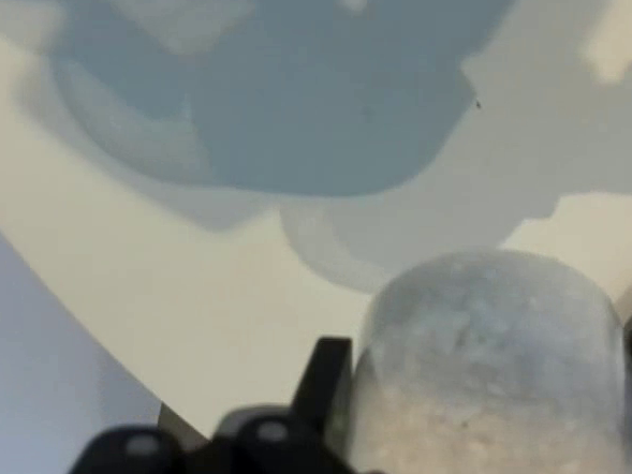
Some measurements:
which one closer to camera, pixel (396, 149) or the small translucent cup seen at (503, 426)?
The small translucent cup seen at (503, 426), it seems.
how far the small translucent cup seen at (503, 426) from pixel (487, 122)
I need it in metres.
I get 0.104 meters.
Now determine: pixel (155, 412) or pixel (126, 443), which is farther from the camera?
Pixel (155, 412) is further.
Let me know the depth of pixel (62, 294). I need it in metres.
0.296 meters from the camera.
What's the z-distance of pixel (487, 122) from the camera in metres?
The camera is 0.211 meters from pixel (487, 122).
What's the as-the-crow-flies distance from pixel (132, 419) to pixel (396, 149) in metres?
Around 1.179 meters.
Straight-line distance, pixel (126, 443) to pixel (62, 294) in metres?
Roughly 0.196 meters.
